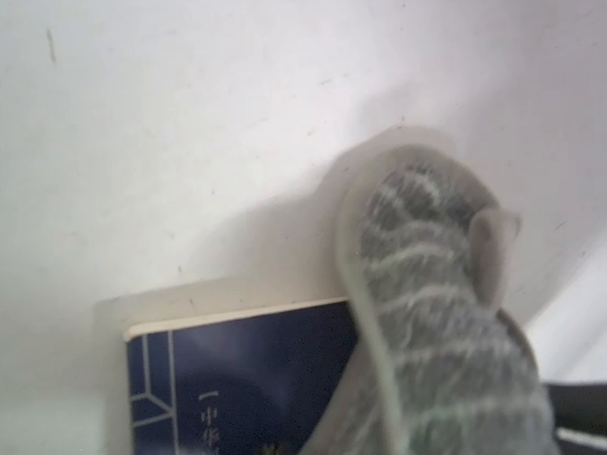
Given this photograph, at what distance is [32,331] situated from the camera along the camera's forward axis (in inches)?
2.58

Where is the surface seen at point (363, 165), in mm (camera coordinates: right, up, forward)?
(16, 16, 104)

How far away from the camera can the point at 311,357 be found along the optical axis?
92 mm

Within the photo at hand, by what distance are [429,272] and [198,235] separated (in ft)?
0.19

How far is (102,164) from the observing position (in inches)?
2.78

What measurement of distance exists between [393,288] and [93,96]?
0.251ft

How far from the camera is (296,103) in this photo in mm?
93

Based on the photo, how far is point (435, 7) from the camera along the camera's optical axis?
116mm

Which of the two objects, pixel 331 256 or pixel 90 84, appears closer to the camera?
pixel 90 84

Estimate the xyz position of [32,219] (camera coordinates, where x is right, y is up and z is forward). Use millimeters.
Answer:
(-51, 1, 65)

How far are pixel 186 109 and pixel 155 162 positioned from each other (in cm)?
1.3

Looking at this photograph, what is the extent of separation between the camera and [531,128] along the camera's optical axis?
14.8cm

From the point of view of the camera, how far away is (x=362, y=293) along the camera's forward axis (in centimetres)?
9.1

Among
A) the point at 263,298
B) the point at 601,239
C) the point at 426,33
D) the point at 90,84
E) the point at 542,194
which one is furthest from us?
the point at 601,239

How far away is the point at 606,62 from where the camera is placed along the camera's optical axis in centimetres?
17.7

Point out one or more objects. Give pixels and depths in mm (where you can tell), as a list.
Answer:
- cloth (436,386)
- book (238,386): 81 mm

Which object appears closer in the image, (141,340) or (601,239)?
(141,340)

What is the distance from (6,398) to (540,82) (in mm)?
187
